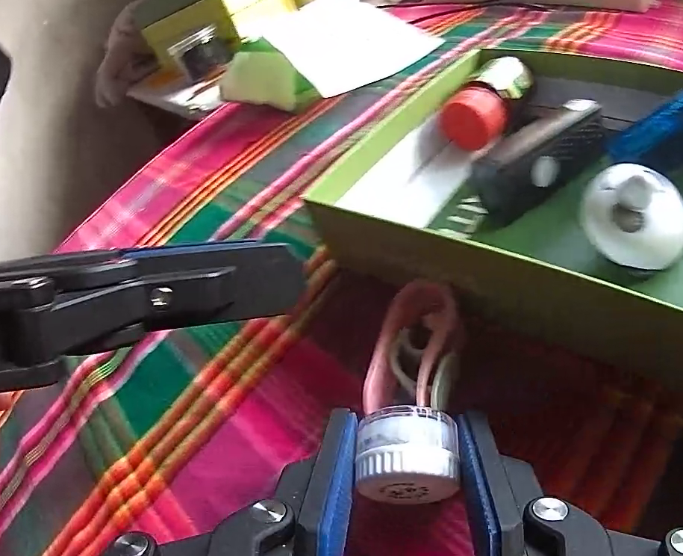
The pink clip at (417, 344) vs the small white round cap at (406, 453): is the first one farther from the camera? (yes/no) Yes
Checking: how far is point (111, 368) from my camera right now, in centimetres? The camera is 21.0 cm from point (111, 368).
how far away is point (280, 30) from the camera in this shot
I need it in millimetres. I'd estimate 308 mm.
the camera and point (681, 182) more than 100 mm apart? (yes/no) Yes
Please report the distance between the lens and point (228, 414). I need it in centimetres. Approximately 16.2 cm.
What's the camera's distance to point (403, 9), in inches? It's roughly 18.6 in from the lens.
